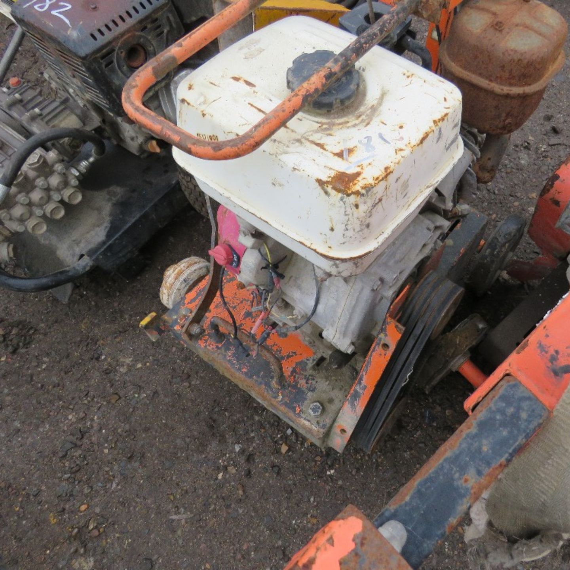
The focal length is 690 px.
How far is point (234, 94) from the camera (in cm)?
71.6
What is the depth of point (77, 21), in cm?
97.6
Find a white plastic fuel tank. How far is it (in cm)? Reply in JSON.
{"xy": [322, 151], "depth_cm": 68.9}
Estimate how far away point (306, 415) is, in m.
1.025
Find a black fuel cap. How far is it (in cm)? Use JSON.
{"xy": [331, 92], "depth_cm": 70.6}
